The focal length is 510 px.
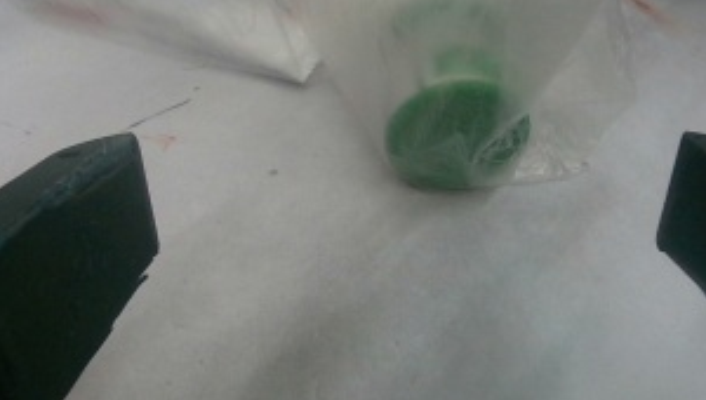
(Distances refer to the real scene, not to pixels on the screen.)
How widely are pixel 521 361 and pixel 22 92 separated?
175 mm

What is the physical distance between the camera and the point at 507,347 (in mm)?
123

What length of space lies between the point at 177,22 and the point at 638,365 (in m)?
0.190

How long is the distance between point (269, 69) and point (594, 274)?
0.126m

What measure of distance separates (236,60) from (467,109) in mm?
96

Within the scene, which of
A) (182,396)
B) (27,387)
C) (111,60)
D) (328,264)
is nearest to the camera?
(27,387)

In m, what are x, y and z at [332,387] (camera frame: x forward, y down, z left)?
(0.117, 0.042, 0.004)

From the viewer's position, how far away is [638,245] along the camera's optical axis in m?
0.142

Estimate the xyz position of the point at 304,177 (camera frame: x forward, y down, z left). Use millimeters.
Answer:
(154, -7, 14)

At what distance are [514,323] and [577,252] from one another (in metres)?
0.030

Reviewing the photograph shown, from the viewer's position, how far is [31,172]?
0.240 ft

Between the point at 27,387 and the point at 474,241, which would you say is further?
the point at 474,241

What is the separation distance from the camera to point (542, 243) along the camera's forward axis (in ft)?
0.463

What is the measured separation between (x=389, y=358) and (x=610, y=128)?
11.3 centimetres

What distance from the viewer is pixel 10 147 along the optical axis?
0.159 metres

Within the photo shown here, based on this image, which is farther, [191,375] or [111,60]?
[111,60]

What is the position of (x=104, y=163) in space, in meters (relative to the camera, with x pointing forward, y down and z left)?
(0.074, -0.005, 0.035)

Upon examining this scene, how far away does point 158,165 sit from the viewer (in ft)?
0.513

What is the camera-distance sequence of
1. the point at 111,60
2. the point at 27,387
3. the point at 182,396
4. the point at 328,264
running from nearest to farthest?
the point at 27,387, the point at 182,396, the point at 328,264, the point at 111,60

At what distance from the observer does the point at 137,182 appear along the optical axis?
81 mm

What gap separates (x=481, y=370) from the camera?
0.392 ft

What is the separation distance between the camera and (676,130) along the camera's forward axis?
17.0 centimetres

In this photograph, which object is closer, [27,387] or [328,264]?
[27,387]
